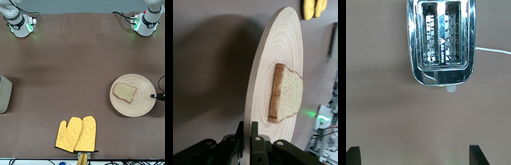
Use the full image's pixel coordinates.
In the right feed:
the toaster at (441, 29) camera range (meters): 0.41
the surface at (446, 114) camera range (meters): 0.66
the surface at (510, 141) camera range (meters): 0.69
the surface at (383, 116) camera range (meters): 0.67
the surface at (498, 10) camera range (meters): 0.57
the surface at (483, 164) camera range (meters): 0.12
